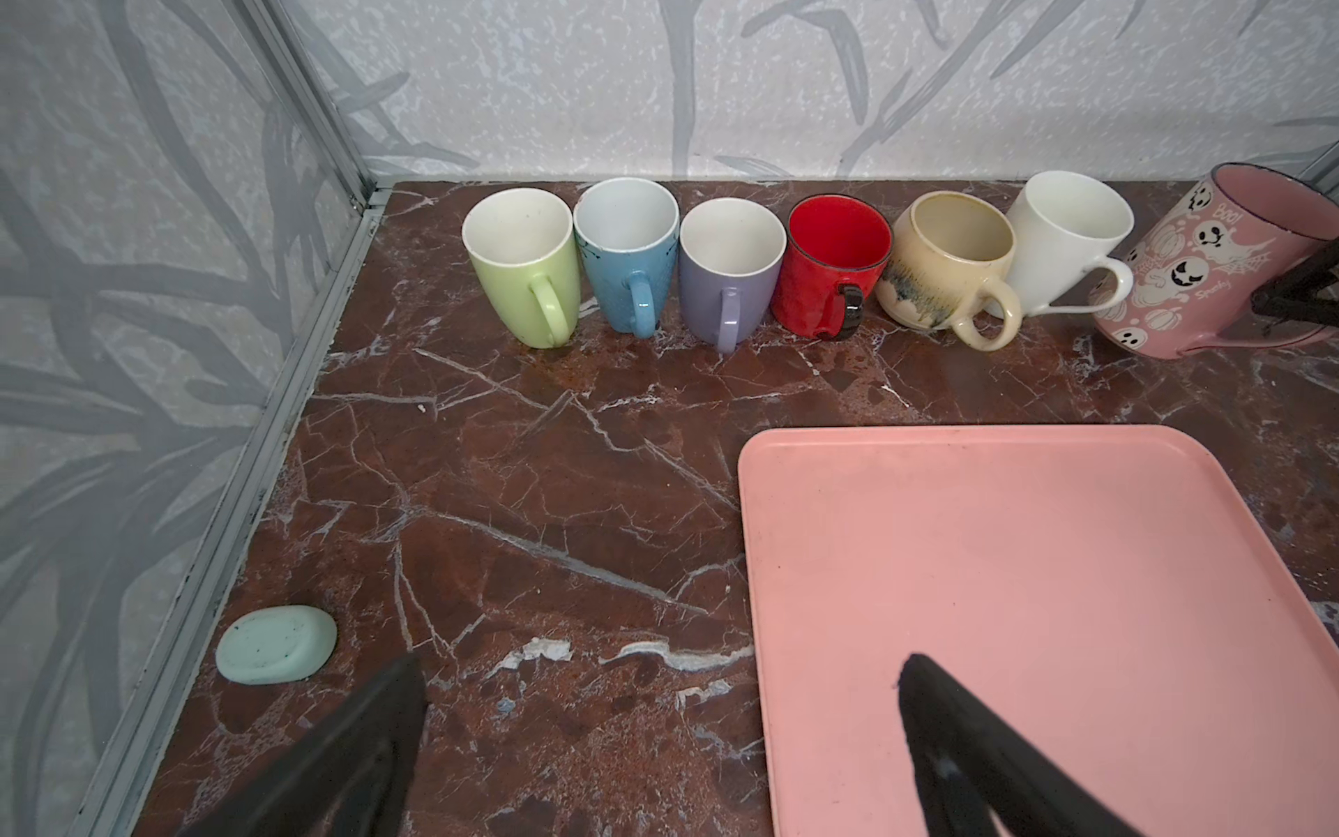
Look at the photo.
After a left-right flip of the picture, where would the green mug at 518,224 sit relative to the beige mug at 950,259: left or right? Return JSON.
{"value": "right"}
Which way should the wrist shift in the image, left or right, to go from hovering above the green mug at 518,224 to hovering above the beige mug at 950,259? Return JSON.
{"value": "right"}
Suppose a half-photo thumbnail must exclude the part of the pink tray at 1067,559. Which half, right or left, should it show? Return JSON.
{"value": "left"}
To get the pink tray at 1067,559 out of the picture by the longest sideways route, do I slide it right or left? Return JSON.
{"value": "left"}
